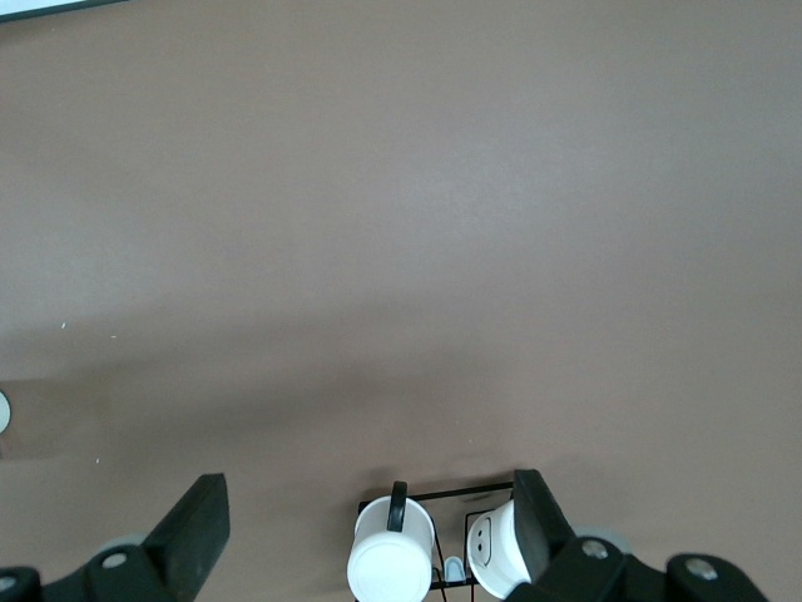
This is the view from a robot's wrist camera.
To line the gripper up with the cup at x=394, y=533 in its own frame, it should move 0.3 cm to the right and 21.5 cm down.
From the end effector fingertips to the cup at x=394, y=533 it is 37.8 cm.
